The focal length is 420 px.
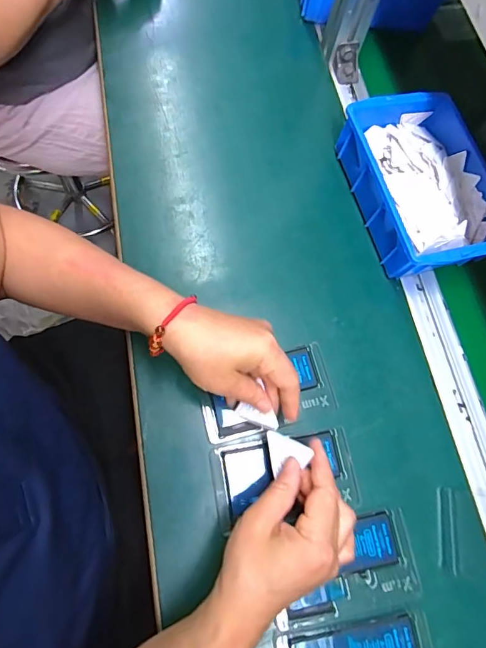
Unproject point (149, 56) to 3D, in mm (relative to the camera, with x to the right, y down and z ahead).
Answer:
(-123, -353, 531)

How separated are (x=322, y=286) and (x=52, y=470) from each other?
0.303 meters

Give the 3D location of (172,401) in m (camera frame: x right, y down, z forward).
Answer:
(-0.067, 0.072, 0.410)

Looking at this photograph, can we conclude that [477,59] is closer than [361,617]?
No

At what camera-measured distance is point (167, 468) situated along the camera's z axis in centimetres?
39.6

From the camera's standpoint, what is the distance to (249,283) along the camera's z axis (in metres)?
0.448

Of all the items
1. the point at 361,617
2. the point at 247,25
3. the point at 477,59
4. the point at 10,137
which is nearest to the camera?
the point at 361,617

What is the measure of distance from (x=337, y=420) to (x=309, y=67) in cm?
45.6

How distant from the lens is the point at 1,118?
2.117ft

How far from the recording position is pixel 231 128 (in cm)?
49.5

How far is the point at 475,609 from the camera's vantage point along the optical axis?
0.386m

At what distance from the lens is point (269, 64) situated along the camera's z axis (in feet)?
1.717

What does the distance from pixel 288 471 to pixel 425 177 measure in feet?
1.116

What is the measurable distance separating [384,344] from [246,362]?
184mm

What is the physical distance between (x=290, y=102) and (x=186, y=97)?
0.131 metres

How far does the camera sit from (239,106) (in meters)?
0.501

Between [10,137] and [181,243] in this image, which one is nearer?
[181,243]

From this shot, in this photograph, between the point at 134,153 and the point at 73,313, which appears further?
the point at 134,153

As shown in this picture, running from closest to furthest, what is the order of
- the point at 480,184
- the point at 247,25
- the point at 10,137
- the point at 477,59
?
the point at 480,184 < the point at 247,25 < the point at 477,59 < the point at 10,137

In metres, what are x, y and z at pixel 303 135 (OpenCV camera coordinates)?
(0.075, -0.233, 0.502)

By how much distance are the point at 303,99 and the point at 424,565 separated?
52.2cm

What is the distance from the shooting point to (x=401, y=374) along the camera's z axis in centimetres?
43.6

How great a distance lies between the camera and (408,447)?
1.361 ft
